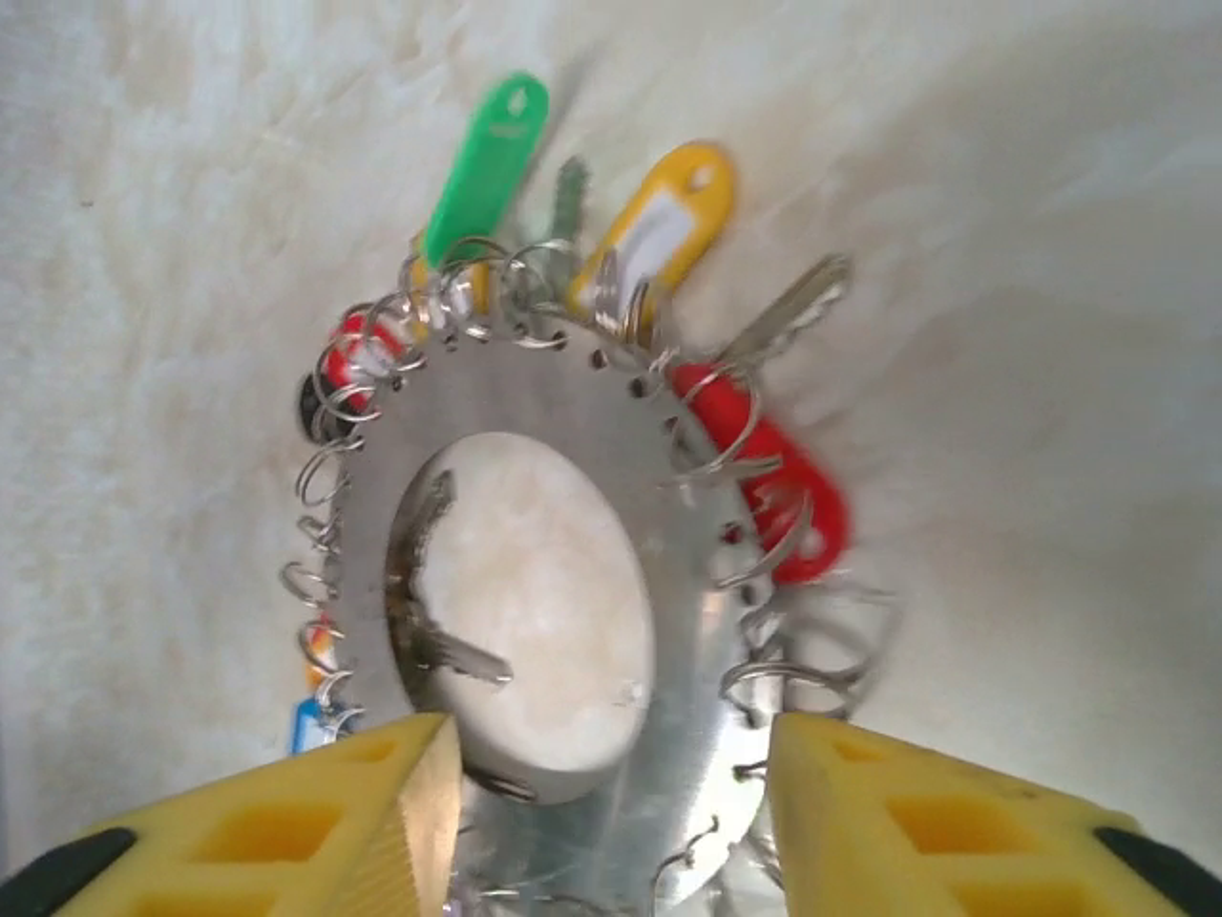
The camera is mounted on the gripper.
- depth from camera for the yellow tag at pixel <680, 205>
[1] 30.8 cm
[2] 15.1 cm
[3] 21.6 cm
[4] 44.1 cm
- 2
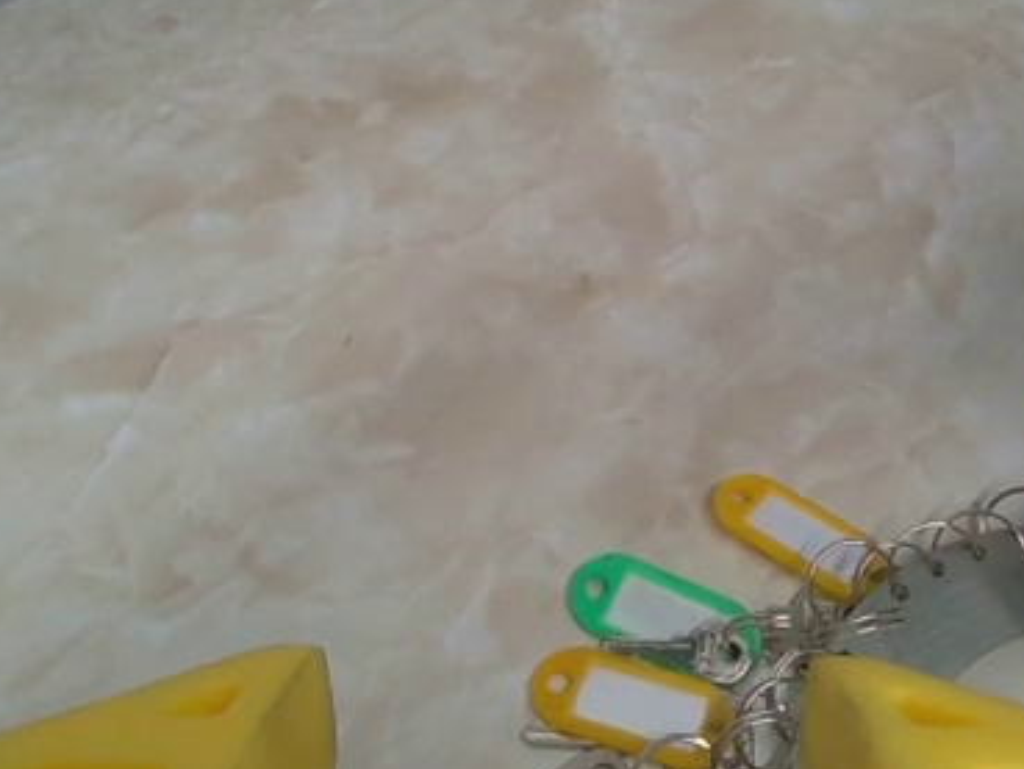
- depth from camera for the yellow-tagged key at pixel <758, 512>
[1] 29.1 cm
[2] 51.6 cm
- 1
